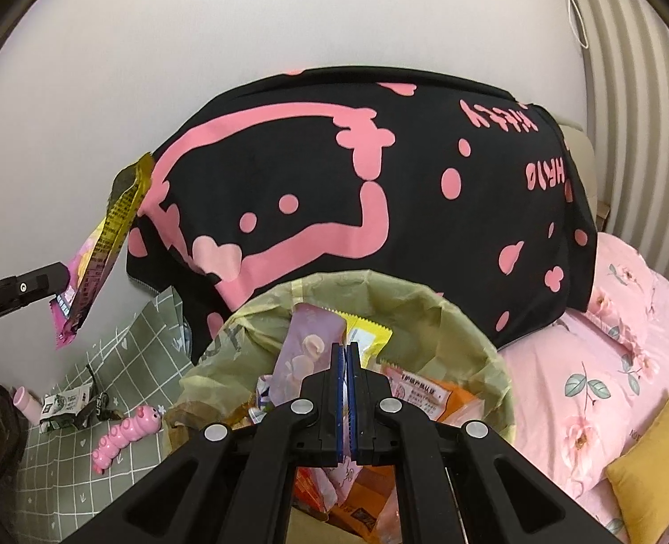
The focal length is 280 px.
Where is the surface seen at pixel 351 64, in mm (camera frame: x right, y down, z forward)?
(24, -323, 341)

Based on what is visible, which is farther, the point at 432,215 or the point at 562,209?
the point at 562,209

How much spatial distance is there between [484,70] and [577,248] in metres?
0.532

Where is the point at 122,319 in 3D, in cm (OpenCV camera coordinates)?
(-32.7, 6.9, 32.9)

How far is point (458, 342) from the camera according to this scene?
0.540 feet

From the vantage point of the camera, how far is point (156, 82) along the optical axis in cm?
23.6

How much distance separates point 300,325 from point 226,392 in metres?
0.082

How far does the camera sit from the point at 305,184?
0.876 feet

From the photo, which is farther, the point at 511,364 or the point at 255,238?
the point at 511,364

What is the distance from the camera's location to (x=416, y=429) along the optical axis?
0.064 meters

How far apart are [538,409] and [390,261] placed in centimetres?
36.6

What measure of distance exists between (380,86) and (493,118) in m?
0.222

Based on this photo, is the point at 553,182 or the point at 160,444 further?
the point at 553,182

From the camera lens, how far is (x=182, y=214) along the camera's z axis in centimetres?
24.5

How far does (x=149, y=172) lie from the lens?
0.137 metres

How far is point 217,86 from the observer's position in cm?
27.9

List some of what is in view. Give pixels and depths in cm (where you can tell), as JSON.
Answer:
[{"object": "pink bottle", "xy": [23, 400]}, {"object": "yellow cushion", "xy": [658, 456]}, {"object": "pink caterpillar toy", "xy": [123, 434]}, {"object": "pink bed", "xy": [609, 363]}, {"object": "bin", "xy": [489, 345], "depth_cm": 14.8}]

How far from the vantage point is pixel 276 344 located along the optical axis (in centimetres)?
21.8
